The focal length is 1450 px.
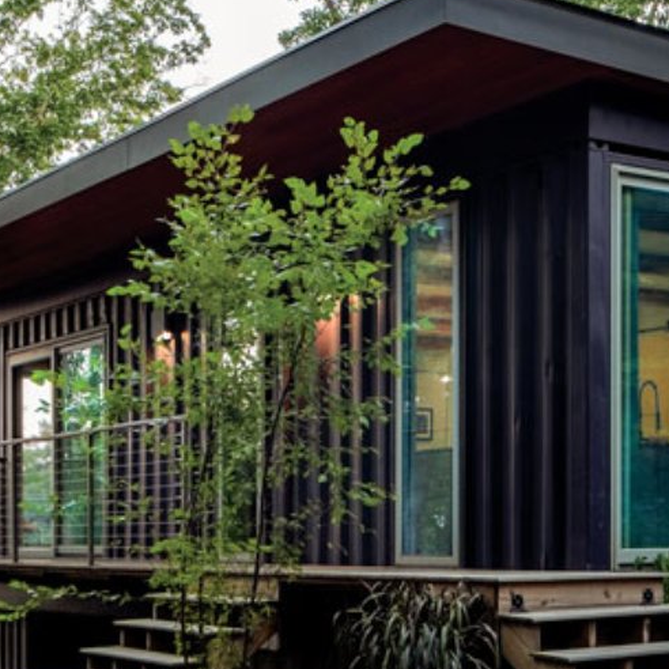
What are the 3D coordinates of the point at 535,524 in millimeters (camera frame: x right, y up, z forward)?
(933, -882, 6700)

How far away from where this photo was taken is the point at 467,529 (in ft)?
23.6

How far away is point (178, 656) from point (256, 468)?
1.29 m

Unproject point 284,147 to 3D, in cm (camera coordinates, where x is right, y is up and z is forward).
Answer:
(-26, 100, 774)

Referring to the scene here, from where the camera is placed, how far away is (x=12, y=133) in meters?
17.7

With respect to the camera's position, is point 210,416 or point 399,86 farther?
point 399,86

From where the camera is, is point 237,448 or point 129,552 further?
point 129,552

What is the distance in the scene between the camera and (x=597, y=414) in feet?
21.0

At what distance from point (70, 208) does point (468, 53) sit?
3.65 metres

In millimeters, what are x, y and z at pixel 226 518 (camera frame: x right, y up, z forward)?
(-382, -655, 5190)

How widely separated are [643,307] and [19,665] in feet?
22.2

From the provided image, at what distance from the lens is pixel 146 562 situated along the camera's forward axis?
27.0 feet

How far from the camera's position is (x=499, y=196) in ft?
23.2

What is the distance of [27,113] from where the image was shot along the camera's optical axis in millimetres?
17837

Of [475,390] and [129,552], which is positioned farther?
[129,552]

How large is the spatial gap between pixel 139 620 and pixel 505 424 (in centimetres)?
207

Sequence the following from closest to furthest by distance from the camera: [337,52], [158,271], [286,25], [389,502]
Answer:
[158,271], [337,52], [389,502], [286,25]

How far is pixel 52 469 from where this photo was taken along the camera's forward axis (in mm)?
10215

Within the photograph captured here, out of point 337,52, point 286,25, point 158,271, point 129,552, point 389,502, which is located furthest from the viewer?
point 286,25

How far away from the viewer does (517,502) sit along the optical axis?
6.81 meters

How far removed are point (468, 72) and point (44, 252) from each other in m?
4.86

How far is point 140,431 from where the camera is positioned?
894 cm

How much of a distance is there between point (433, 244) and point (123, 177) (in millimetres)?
1840
